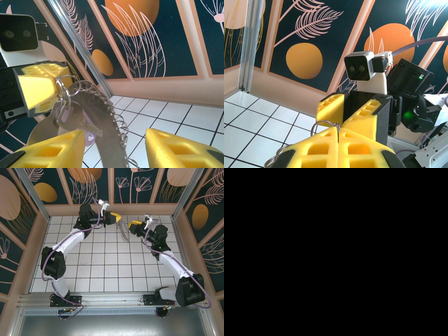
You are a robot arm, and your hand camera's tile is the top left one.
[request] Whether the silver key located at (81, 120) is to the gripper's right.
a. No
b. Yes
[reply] a. No
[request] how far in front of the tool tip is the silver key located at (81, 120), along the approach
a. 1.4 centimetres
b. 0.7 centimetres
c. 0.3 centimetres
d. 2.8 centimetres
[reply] d. 2.8 centimetres
